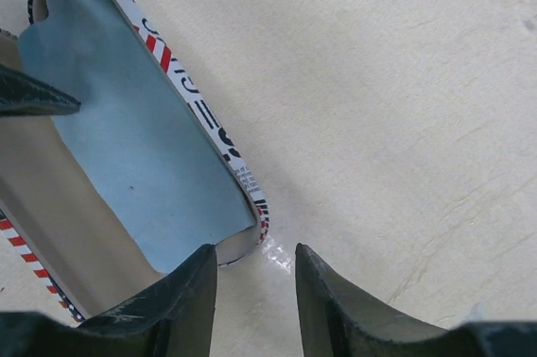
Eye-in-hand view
> gripper axis vs the light blue cloth near (136, 140): inside 3.2 cm? (Y/N)
N.
> Teleop check — nudging the hand 7.4 cm forward, would it still be short of the light blue cloth near (136, 140)? (Y/N)
N.
